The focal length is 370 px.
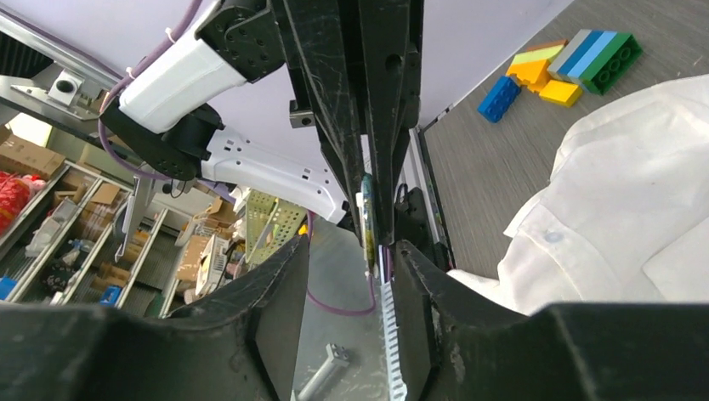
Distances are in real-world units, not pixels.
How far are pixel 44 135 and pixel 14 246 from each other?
1118mm

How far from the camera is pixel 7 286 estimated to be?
2.972m

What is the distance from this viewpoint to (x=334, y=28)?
0.506 feet

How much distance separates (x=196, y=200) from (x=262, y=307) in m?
4.349

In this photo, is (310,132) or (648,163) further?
(310,132)

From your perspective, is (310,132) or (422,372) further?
(310,132)

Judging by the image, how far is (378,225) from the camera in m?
0.170

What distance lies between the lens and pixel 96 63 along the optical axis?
0.687m

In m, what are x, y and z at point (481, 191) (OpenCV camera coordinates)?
(0.184, -0.013, 0.529)

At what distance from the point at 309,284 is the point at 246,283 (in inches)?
29.06

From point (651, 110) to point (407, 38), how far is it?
12.64 inches

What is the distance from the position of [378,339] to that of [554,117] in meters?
0.399

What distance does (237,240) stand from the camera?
9.965 ft

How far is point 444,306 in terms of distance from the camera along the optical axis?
0.248 ft

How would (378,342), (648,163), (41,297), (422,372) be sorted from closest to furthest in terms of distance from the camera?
1. (422,372)
2. (648,163)
3. (378,342)
4. (41,297)

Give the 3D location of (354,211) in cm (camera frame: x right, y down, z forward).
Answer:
(0.0, 0.6, 17.8)

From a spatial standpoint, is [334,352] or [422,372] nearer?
[422,372]

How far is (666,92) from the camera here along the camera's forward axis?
1.092ft

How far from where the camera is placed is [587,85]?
1.452ft

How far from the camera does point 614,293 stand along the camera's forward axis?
0.851 feet

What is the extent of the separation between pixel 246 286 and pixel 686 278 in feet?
1.073

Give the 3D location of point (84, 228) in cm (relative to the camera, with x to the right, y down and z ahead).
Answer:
(-257.9, 27.3, 349.6)

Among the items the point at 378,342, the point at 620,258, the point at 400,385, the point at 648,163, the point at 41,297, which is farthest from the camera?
the point at 41,297
